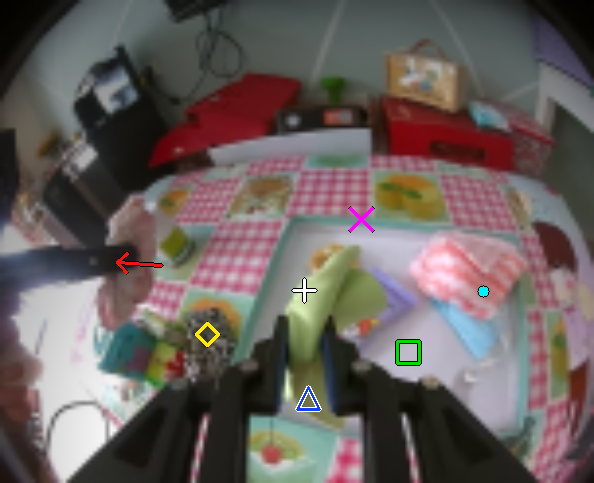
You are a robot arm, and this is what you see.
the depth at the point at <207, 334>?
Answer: 224 mm
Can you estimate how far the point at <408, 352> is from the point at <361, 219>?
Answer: 162 mm
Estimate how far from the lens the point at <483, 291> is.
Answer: 163 mm
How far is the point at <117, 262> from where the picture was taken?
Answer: 116 mm
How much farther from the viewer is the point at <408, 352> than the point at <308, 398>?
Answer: 84 mm
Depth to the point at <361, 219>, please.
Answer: 267 mm
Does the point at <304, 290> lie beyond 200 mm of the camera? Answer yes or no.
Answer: no
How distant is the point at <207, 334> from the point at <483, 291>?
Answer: 284 mm
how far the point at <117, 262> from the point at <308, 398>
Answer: 146 mm
